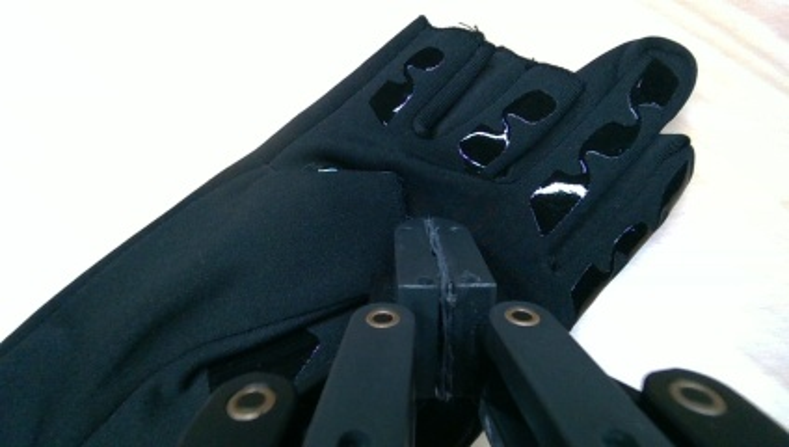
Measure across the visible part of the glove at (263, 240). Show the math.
Actual size ≈ 16.8 cm
Edges: (45, 306), (669, 120)
Apparent size = √((669 - 45)² + (306 - 120)²) = 651 px
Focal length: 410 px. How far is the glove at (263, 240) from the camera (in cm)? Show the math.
Depth = focal length × actual size / apparent size = 410 × 16.8 / 651 = 10.6 cm
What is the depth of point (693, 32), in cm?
14.4
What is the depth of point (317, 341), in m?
0.094
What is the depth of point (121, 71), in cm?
14.6
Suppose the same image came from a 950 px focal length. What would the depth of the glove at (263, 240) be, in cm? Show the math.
Depth = focal length × actual size / apparent size = 950 × 16.8 / 651 = 24.5 cm
